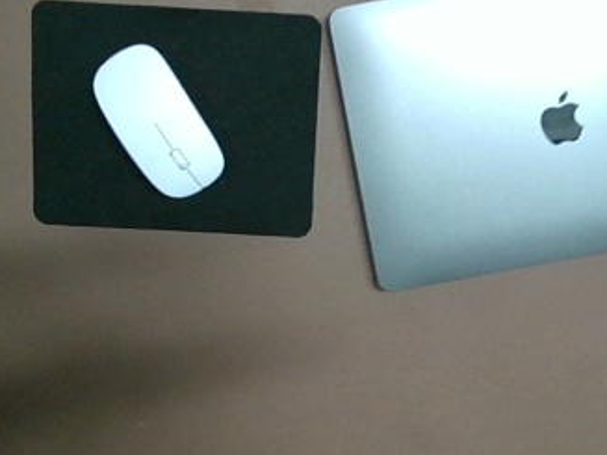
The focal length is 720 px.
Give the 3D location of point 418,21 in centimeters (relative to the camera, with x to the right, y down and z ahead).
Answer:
(8.2, -14.6, 50.4)

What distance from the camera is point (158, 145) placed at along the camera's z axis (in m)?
0.508

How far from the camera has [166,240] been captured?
0.545 m

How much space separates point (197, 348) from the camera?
560 mm

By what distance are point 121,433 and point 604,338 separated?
385 mm

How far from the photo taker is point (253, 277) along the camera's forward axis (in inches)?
21.57

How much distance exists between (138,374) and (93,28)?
0.260m

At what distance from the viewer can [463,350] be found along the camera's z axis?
554 millimetres

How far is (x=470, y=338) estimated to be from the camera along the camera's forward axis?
1.811 feet

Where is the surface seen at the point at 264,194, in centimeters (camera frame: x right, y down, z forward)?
(-2.8, -2.5, 53.5)

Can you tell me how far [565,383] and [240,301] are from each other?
0.859ft

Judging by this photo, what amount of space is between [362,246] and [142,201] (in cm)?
16.7

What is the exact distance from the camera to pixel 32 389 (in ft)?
1.869

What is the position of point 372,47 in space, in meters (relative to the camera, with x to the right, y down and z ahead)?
(0.049, -0.128, 0.507)

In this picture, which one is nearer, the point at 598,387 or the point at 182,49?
the point at 182,49

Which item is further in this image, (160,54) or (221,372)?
(221,372)

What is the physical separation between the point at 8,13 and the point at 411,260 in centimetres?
34.0

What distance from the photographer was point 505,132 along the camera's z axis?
0.516m

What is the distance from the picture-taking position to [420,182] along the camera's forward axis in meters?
0.525

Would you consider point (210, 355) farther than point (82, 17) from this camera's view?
Yes

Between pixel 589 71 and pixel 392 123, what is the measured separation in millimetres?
147
